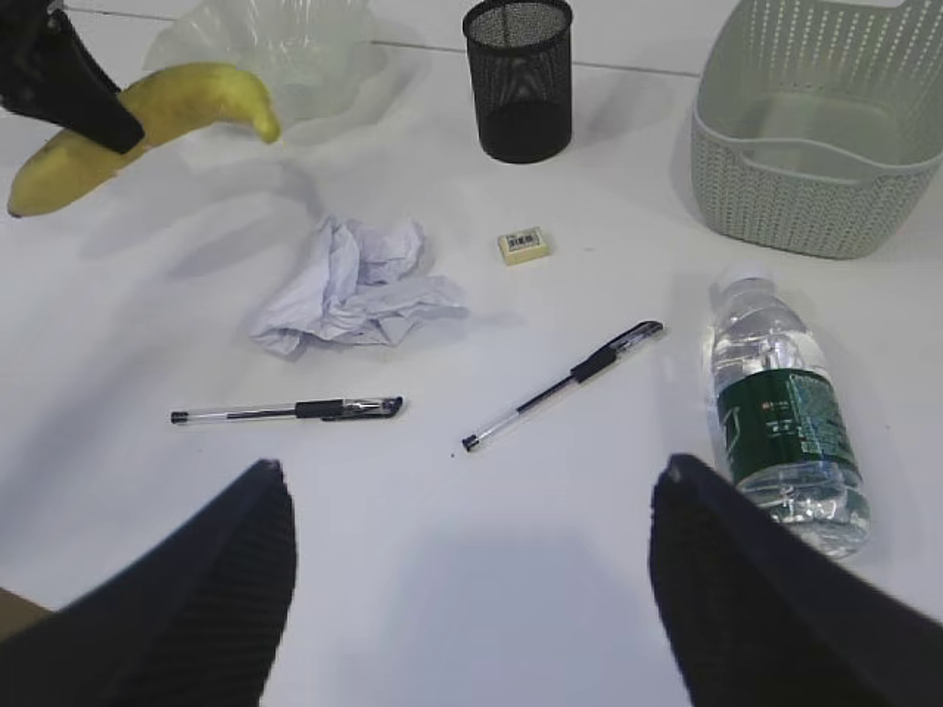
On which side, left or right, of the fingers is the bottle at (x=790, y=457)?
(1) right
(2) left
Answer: 1
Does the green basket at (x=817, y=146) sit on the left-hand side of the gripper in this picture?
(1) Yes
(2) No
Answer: 2
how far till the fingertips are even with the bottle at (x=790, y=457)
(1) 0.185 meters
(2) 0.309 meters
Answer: 1
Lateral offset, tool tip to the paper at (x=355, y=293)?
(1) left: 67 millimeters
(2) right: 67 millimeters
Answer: 1
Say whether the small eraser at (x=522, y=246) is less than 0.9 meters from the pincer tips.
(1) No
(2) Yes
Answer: 2
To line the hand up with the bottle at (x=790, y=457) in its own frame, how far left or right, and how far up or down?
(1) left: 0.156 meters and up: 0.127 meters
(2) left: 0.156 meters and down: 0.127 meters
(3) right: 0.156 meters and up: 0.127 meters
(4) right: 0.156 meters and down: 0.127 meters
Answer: 4
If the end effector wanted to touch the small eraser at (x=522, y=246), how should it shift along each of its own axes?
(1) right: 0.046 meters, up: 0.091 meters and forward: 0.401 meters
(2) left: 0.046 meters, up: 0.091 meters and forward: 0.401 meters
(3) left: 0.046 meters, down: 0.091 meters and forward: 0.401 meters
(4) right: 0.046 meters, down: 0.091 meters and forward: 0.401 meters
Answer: 4
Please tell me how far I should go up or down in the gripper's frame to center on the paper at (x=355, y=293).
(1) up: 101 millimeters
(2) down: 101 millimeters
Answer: 2
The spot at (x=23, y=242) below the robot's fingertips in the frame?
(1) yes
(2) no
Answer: 2
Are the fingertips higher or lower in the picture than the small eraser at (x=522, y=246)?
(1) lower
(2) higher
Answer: 1
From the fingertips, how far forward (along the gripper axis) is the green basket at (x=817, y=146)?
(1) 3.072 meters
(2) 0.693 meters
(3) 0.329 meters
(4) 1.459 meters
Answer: 3
